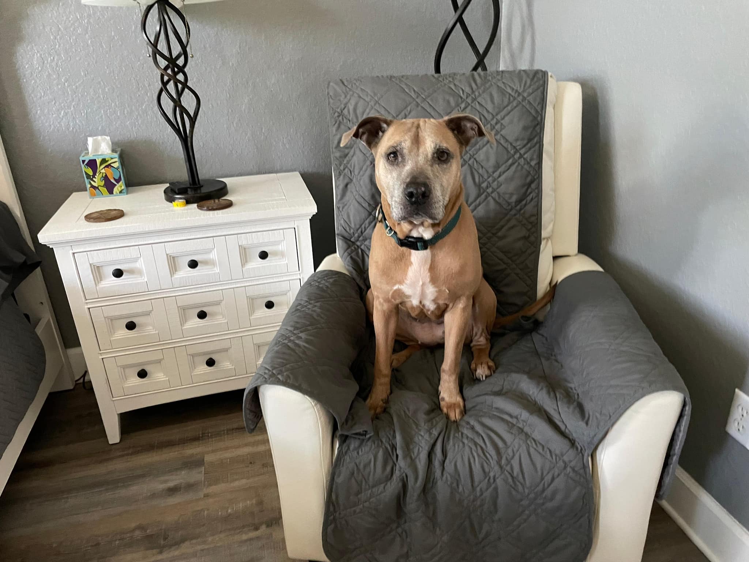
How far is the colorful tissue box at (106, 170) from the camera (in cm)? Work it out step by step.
Opposite edges: (100, 154), (106, 196)
Actual size ≈ 14.2 cm
Size in the image = √((106 − 100)² + (196 − 154)²) = 42 px
Focal length ≈ 530 px
Distance = focal length × actual size / size in the image = 530 × 14.2 / 42 = 179.2 cm
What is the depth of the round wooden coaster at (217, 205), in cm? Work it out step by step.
Opposite edges: (197, 207), (233, 203)
Actual size ≈ 11.3 cm
Size in the image = √((233 − 197)² + (207 − 203)²) = 36 px
Distance = focal length × actual size / size in the image = 530 × 11.3 / 36 = 166.4 cm
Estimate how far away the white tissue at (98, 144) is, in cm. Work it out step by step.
Opposite edges: (87, 145), (111, 145)
Actual size ≈ 8.3 cm
Size in the image = 111 − 87 = 24 px
Distance = focal length × actual size / size in the image = 530 × 8.3 / 24 = 183.3 cm
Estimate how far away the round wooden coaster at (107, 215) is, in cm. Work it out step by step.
Opposite edges: (84, 219), (124, 213)
Actual size ≈ 12.0 cm
Size in the image = √((124 − 84)² + (219 − 213)²) = 40 px
Distance = focal length × actual size / size in the image = 530 × 12.0 / 40 = 159.0 cm
